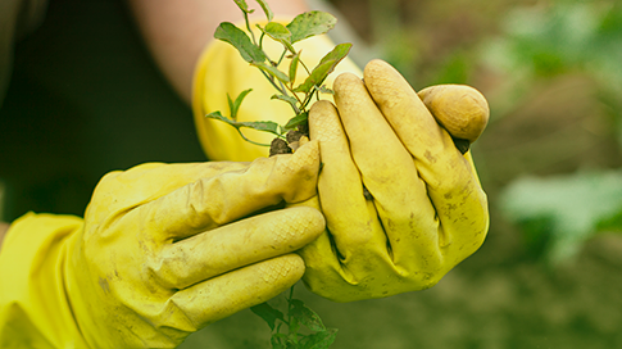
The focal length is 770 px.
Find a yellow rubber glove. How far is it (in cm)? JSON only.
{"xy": [144, 266], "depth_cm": 43.3}
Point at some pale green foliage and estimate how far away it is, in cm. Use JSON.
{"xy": [278, 34], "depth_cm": 39.0}
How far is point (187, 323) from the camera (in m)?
0.438
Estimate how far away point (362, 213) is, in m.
0.414
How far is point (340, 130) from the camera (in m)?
0.416
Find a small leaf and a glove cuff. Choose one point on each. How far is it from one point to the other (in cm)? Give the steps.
Small leaf: at (246, 125), depth ≈ 40.9 cm
Glove cuff: at (27, 304), depth ≈ 48.3 cm
Gap across the image ≈ 17.6 cm
Depth gap = 48.3 − 40.9 = 7.4 cm
Total distance = √(gap across the image² + depth gap²) = √(17.6² + 7.4²) = 19.1 cm
